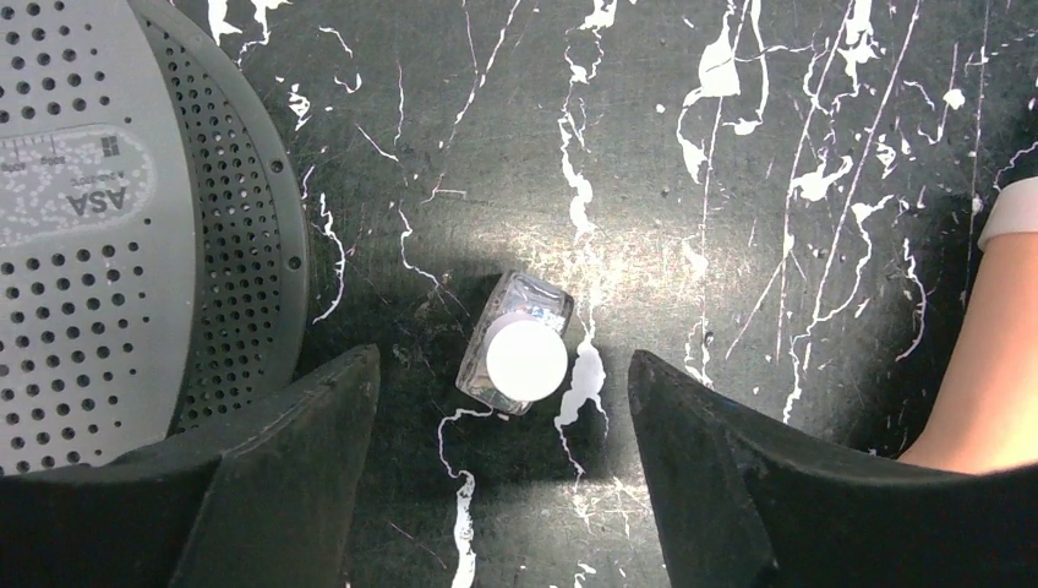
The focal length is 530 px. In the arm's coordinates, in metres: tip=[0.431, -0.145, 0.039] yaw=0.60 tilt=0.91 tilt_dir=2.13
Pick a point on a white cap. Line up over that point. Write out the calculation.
White cap: pixel (528, 360)
Spot straight below the gripper: (501, 361)
Offset right in the picture ≈ 0.004 m
Offset up in the picture ≈ 0.004 m
Picture right, in the arm's axes = (cos(yaw), sin(yaw)) = (cos(0.60), sin(0.60)) = (0.825, 0.565)
Picture up, in the arm's axes = (-sin(yaw), cos(yaw)) = (-0.565, 0.825)
Move = offset right · picture right + offset up · picture up = 0.004 · (0.825, 0.565) + 0.004 · (-0.565, 0.825) = (0.001, 0.006) m
New position = tip + move = (0.431, -0.145) + (0.001, 0.006) = (0.432, -0.139) m
Distance to move = √(0.001² + 0.006²) = 0.006 m
Lined up before moving (within 0.02 m)? 0.006 < 0.02, so yes
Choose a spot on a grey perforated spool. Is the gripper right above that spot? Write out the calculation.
Grey perforated spool: pixel (250, 325)
Spot straight below the gripper: (501, 361)
Offset right in the picture ≈ -0.077 m
Offset up in the picture ≈ 0.009 m
Picture right, in the arm's axes = (cos(yaw), sin(yaw)) = (cos(0.60), sin(0.60)) = (0.825, 0.565)
Picture up, in the arm's axes = (-sin(yaw), cos(yaw)) = (-0.565, 0.825)
Move = offset right · picture right + offset up · picture up = -0.077 · (0.825, 0.565) + 0.009 · (-0.565, 0.825) = (-0.069, -0.036) m
New position = tip + move = (0.431, -0.145) + (-0.069, -0.036) = (0.362, -0.181) m
Distance to move = √((-0.069)² + (-0.036)²) = 0.078 m
Lined up (within 0.02 m)? 0.078 ≥ 0.02, so no
